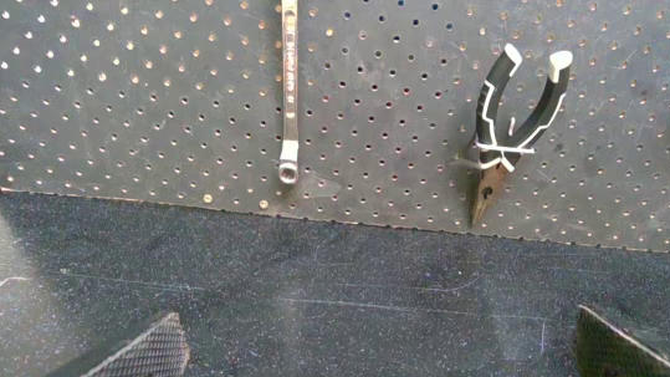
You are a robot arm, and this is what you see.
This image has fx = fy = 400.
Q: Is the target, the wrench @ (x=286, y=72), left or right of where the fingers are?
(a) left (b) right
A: a
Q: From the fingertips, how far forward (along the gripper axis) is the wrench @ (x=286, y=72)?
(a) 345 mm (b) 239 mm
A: b
